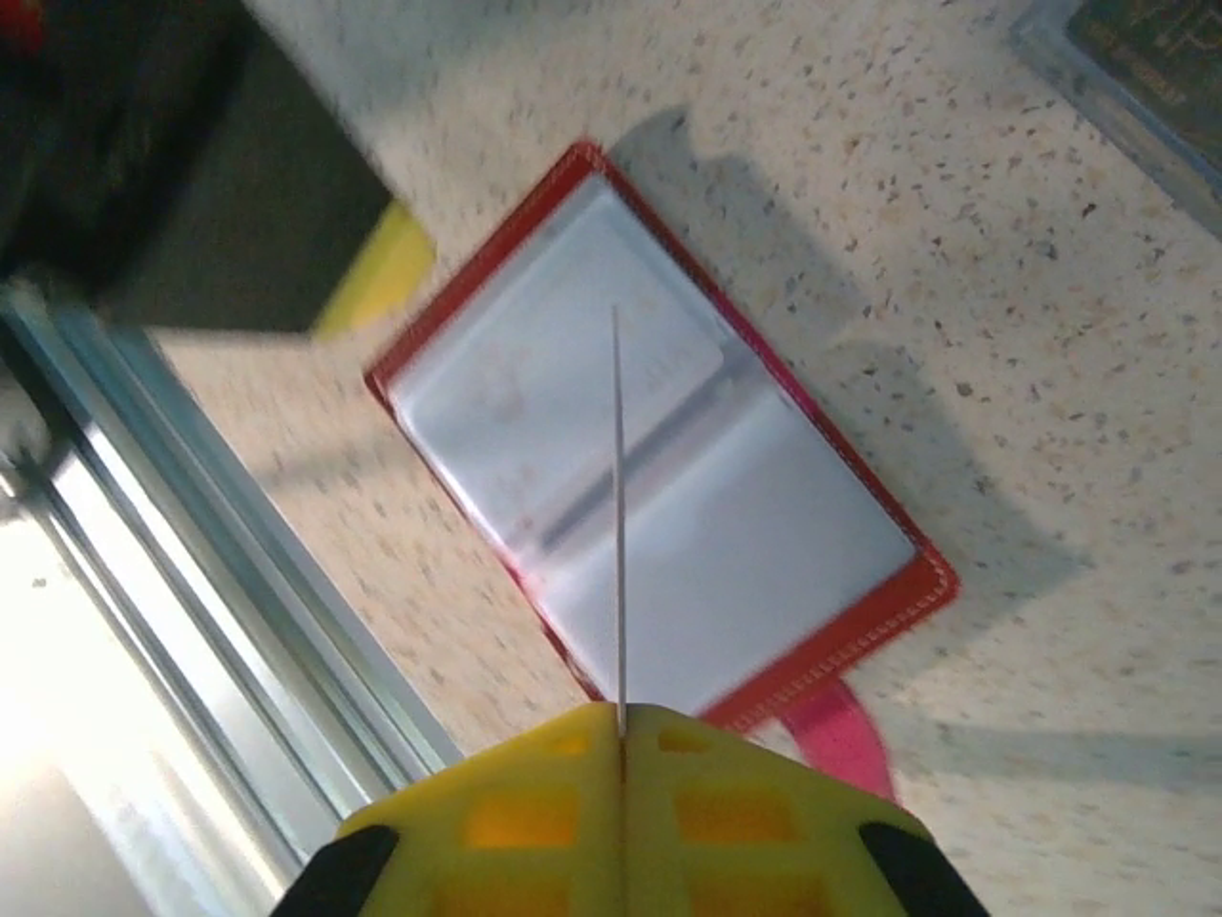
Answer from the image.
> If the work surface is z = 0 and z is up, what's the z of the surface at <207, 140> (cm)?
Measured up from the work surface, the surface at <207, 140> is at 11.1 cm.
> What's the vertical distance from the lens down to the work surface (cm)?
The lens's height over the work surface is 20.4 cm.
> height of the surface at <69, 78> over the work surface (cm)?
Measured up from the work surface, the surface at <69, 78> is at 13.7 cm.
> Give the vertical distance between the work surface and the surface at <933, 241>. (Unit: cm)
The surface at <933, 241> is 0.0 cm above the work surface.
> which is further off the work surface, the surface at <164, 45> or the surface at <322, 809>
The one that's higher is the surface at <164, 45>.
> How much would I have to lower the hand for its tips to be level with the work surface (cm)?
The tool tip's height over the work surface is 12.0 cm.
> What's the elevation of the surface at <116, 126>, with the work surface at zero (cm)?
Relative to the work surface, the height of the surface at <116, 126> is 12.1 cm.
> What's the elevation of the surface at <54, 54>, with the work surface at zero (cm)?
Relative to the work surface, the height of the surface at <54, 54> is 13.8 cm.
